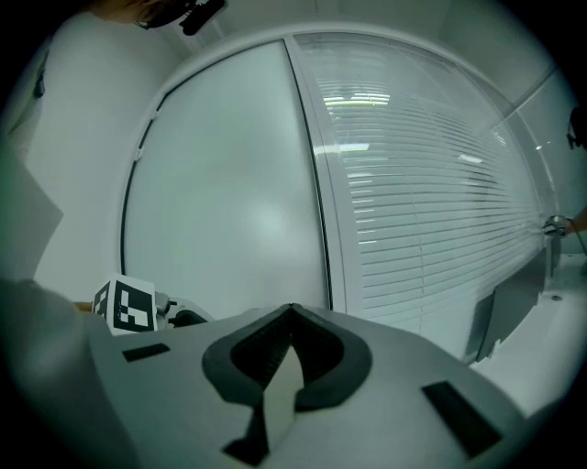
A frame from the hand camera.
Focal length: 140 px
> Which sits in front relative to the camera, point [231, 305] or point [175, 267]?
Point [231, 305].
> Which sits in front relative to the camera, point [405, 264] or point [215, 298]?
Point [405, 264].
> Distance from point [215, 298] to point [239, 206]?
Approx. 227 millimetres.
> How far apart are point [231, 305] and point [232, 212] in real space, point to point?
Approx. 213 millimetres.
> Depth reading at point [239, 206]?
Approx. 297 millimetres.
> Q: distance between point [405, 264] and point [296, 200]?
Approx. 258 millimetres.
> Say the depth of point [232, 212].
Approx. 299 millimetres.
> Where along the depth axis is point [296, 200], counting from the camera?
Approx. 274 millimetres.
